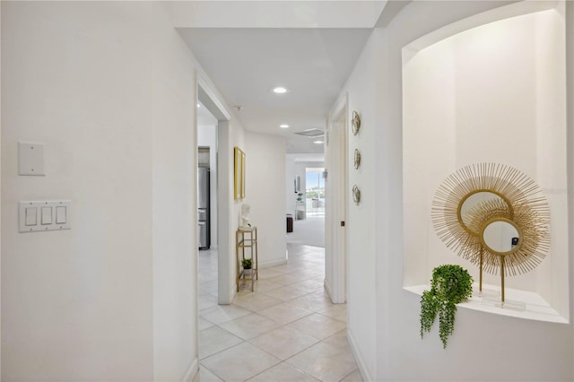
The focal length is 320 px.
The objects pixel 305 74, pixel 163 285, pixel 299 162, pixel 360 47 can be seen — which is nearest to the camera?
pixel 163 285

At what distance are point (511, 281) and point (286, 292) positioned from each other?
278 cm

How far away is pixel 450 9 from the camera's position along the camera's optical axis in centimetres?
160

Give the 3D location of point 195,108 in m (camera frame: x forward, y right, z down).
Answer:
(2.31, -0.66, -0.59)

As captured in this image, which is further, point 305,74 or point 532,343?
point 305,74

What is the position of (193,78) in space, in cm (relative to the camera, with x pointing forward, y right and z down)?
(223, -65, -78)

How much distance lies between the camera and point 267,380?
7.29ft

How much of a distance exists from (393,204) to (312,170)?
13635mm

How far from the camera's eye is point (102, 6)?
1.49 m

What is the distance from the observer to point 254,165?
17.5ft

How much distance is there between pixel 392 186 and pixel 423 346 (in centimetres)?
86

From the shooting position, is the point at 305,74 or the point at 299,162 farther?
the point at 299,162

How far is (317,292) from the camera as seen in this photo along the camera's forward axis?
4.09m

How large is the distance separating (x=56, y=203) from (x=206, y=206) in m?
5.53

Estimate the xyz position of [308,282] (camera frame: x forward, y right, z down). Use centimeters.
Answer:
(452, 29, 128)

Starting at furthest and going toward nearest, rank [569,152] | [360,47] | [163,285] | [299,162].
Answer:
[299,162] > [360,47] > [163,285] > [569,152]

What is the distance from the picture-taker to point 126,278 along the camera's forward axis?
60.3 inches

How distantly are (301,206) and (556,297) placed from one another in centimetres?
1285

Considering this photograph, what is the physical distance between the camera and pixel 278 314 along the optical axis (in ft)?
11.1

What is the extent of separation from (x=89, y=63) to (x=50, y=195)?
2.03 feet

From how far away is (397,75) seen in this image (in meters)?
1.84

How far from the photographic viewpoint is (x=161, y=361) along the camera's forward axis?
169 centimetres

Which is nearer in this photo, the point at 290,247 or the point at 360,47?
the point at 360,47
